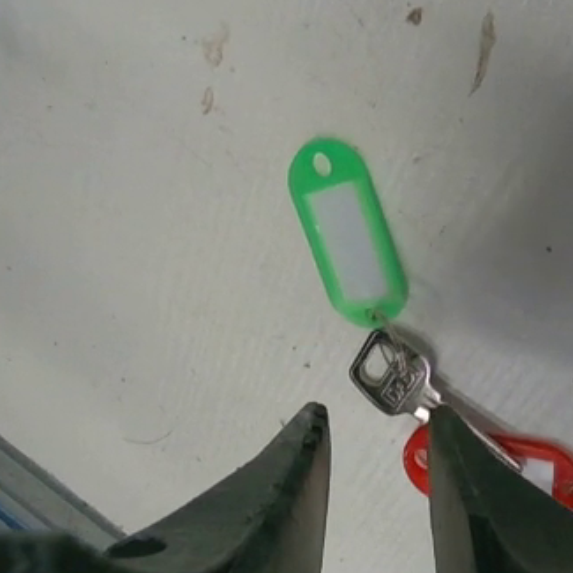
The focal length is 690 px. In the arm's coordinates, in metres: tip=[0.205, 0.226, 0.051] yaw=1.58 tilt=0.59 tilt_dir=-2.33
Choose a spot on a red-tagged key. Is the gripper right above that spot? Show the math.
Red-tagged key: pixel (549, 464)
Where the gripper would land: (436, 350)
Gap right in the image ≈ 0.033 m
Gap up in the image ≈ -0.024 m
Image right, in the arm's axes = (cos(yaw), sin(yaw)) = (cos(1.58), sin(1.58)) = (-0.009, 1.000)
Image up, in the arm's axes = (-sin(yaw), cos(yaw)) = (-1.000, -0.009)
Move = gap right × image right + gap up × image up = 0.033 × (-0.009, 1.000) + (-0.024) × (-1.000, -0.009) = (0.024, 0.033) m
Goal = tip + move = (0.205, 0.226) + (0.024, 0.033) = (0.229, 0.259) m
Length of the move = √(0.024² + 0.033²) = 0.041 m
Lined up (within 0.02 m)? 0.041 ≥ 0.02, so no
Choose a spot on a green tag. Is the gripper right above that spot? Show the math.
Green tag: pixel (330, 180)
Where the gripper would land: (436, 350)
Gap right in the image ≈ -0.029 m
Gap up in the image ≈ 0.040 m
Image right, in the arm's axes = (cos(yaw), sin(yaw)) = (cos(1.58), sin(1.58)) = (-0.009, 1.000)
Image up, in the arm's axes = (-sin(yaw), cos(yaw)) = (-1.000, -0.009)
Move = gap right × image right + gap up × image up = -0.029 × (-0.009, 1.000) + 0.040 × (-1.000, -0.009) = (-0.040, -0.029) m
Goal = tip + move = (0.205, 0.226) + (-0.040, -0.029) = (0.165, 0.197) m
Length of the move = √((-0.040)² + (-0.029)²) = 0.049 m
Lined up (within 0.02 m)? 0.049 ≥ 0.02, so no
